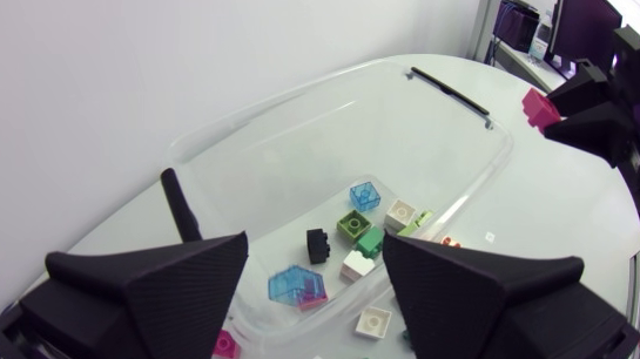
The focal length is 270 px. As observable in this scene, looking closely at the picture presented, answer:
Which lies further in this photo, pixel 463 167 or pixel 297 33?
pixel 297 33

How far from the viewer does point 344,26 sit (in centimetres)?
54.8

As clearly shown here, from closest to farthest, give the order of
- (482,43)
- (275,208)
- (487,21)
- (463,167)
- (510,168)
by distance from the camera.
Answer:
(463,167)
(275,208)
(510,168)
(487,21)
(482,43)

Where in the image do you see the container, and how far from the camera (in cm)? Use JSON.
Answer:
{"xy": [443, 119], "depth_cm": 27.3}

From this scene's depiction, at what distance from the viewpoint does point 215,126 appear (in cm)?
21.6

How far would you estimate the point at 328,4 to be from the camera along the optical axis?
1.556ft

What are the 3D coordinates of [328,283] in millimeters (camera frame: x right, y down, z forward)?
(10, 123, 299)

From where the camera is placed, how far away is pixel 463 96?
0.795ft

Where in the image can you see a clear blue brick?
(296, 286)

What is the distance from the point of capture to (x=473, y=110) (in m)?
0.236

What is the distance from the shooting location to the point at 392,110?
0.329 m

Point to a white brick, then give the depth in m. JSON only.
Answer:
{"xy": [358, 264], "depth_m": 0.283}

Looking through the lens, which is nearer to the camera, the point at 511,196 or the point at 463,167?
the point at 463,167

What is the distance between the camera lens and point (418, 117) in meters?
0.301

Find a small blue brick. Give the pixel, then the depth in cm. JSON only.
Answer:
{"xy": [363, 196], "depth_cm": 35.2}

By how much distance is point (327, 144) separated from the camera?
12.41 inches

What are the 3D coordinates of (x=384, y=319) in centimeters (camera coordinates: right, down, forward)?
(7.0, 15.1, 25.2)

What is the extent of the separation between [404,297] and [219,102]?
442 mm

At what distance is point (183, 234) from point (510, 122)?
27.11 inches

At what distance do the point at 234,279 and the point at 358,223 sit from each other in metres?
0.251
